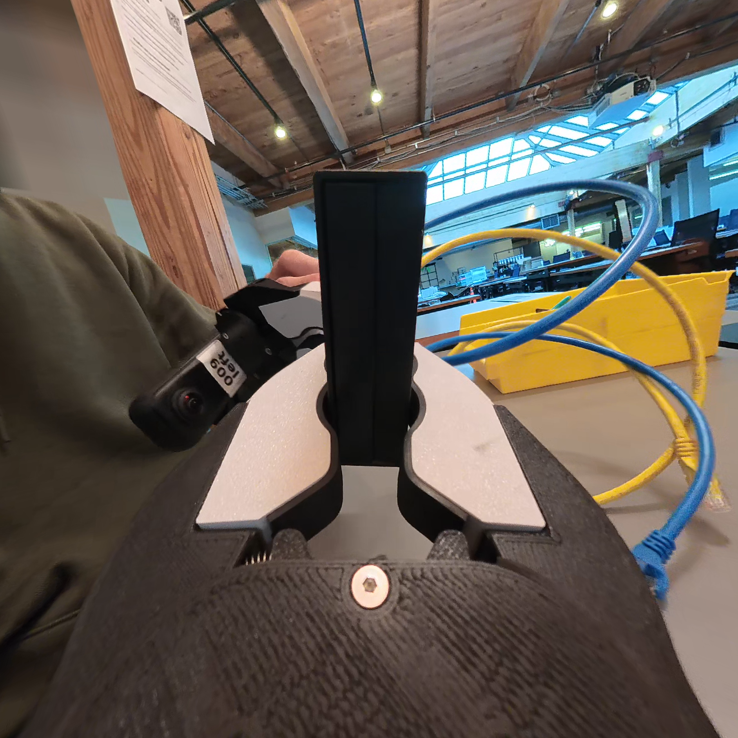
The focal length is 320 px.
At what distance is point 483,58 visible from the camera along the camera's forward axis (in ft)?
12.317

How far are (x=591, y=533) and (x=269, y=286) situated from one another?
7.36 inches

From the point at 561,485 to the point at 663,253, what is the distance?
3712 mm

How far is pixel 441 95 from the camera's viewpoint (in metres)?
4.231

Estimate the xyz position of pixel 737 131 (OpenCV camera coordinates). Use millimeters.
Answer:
(5718, -3677, 4876)

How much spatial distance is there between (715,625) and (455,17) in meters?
4.710

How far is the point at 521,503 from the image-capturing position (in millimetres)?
67

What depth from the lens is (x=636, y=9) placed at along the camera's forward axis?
11.544ft

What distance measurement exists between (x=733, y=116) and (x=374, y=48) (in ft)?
19.214

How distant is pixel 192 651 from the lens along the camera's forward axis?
4.4 centimetres

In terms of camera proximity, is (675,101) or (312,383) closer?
(312,383)

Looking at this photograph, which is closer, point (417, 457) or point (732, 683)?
point (417, 457)

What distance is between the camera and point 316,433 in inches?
3.29

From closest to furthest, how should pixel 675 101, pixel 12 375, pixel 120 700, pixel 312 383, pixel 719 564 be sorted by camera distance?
pixel 120 700 → pixel 312 383 → pixel 719 564 → pixel 12 375 → pixel 675 101

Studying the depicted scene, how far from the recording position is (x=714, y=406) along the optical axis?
0.287m

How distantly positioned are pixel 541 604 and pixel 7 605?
11.49 inches

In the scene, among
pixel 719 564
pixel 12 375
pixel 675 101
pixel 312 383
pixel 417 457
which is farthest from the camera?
pixel 675 101

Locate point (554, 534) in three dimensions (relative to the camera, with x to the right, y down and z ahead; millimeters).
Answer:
(36, 32, 61)

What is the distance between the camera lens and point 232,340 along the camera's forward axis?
241 mm

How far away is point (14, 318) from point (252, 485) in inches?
12.71

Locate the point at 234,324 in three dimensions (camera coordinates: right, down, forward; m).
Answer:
(-0.098, -0.032, 0.229)

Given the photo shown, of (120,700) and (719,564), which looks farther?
(719,564)

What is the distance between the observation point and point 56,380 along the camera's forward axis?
0.869ft
